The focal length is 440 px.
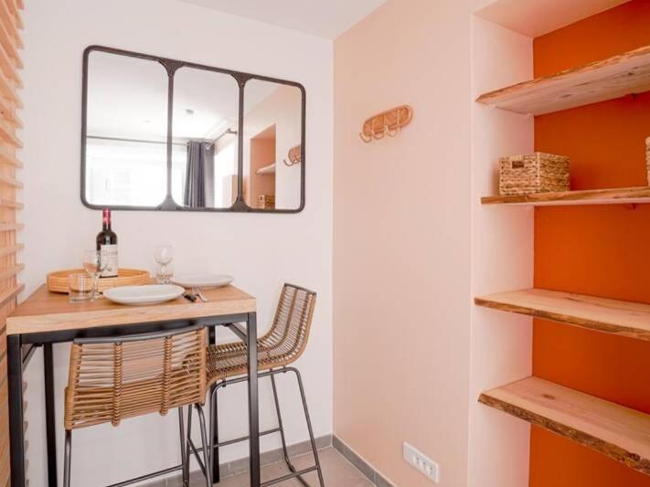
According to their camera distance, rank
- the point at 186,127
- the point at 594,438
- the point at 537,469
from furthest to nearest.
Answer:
the point at 186,127 > the point at 537,469 > the point at 594,438

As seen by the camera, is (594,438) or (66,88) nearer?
(594,438)

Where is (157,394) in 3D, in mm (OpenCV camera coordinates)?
(-583, 529, 1647)

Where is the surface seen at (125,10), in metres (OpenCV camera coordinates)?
(-0.98, -1.16, 2.25)

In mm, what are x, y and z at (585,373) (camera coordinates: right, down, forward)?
(1065, 529, 1734)

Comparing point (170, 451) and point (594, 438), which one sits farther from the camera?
point (170, 451)

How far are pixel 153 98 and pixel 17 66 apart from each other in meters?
0.55

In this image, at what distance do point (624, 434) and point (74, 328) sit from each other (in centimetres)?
183

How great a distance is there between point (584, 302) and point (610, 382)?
353 mm

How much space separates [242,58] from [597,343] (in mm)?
2279

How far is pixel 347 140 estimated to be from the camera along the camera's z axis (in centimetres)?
261

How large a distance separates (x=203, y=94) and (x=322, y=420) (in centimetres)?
205

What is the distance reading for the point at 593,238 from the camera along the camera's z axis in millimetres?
1690

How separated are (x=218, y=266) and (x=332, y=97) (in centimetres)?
126

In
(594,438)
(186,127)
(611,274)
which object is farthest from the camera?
(186,127)

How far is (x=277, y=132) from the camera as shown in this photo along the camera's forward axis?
2599mm

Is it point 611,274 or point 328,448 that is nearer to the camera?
point 611,274

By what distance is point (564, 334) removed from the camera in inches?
71.8

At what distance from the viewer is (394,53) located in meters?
2.19

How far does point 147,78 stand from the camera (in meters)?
2.31

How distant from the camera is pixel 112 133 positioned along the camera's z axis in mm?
2246

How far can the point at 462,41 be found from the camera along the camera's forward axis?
1.77m

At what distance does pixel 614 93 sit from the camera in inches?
59.6
